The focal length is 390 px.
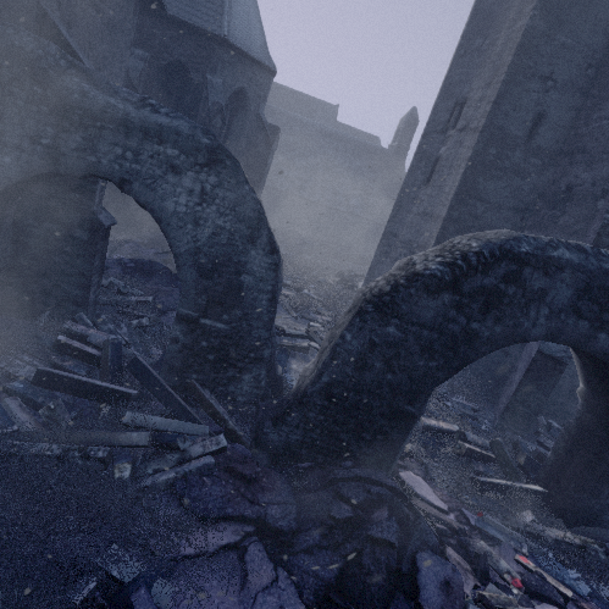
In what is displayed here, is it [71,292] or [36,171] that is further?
[71,292]

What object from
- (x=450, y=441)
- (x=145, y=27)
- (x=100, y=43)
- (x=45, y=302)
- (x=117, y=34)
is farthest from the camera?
(x=145, y=27)

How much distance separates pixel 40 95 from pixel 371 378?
211 inches

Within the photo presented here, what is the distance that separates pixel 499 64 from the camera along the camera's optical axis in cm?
1013

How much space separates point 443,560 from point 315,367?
2481 mm

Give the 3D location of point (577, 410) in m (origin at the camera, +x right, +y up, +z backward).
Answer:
(4.30, -1.66, -6.48)

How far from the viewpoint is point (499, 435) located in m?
8.42

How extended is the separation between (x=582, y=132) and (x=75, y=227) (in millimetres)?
12089

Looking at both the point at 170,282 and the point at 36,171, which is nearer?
the point at 36,171

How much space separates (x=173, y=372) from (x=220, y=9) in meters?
13.7

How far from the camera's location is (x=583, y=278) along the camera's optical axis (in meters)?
4.79

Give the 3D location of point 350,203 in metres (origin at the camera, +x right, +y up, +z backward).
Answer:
(3.64, 8.14, -31.21)

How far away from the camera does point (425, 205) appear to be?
11855mm

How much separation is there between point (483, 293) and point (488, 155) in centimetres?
735

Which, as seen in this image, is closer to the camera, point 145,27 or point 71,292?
point 71,292

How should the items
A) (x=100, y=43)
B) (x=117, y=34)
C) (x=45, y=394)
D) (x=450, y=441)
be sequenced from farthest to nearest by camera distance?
(x=117, y=34)
(x=100, y=43)
(x=450, y=441)
(x=45, y=394)

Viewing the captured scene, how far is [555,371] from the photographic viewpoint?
28.3 feet

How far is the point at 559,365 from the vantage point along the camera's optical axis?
858cm

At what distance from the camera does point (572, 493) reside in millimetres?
6201

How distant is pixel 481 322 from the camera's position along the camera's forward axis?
4.84m

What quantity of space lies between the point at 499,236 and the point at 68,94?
18.1ft

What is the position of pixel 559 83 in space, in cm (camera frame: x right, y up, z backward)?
(646, 564, -1015)

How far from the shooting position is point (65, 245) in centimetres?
646
